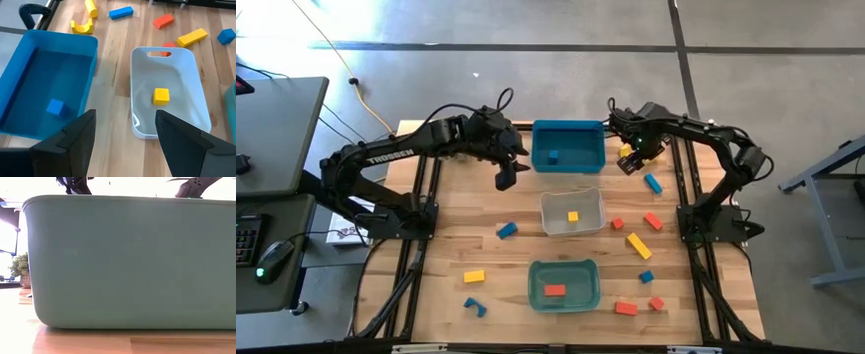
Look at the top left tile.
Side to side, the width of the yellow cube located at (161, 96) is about 3.6 centimetres.
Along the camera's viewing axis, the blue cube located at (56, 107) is 34.0 centimetres out.
